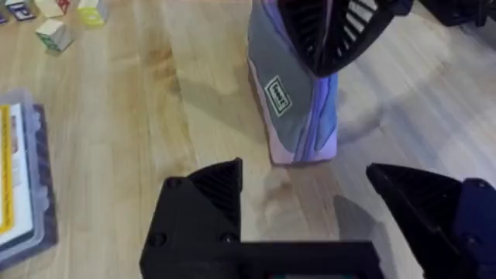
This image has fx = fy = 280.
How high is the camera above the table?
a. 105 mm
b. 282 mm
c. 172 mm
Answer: b
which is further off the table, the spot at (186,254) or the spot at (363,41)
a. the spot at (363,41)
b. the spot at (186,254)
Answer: b
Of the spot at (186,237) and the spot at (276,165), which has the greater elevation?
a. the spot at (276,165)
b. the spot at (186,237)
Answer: b
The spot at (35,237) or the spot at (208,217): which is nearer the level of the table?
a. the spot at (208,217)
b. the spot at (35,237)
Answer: b
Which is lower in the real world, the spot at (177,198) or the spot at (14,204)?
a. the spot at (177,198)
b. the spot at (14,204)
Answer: b
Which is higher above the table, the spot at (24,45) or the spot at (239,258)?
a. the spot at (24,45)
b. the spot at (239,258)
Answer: b
